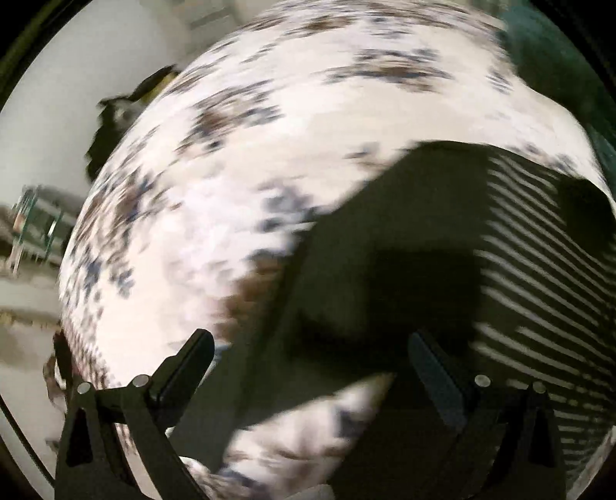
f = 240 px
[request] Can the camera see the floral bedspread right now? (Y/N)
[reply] Y
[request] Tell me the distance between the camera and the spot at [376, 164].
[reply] about 27.1cm
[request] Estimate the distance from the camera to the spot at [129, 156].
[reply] about 45.9cm
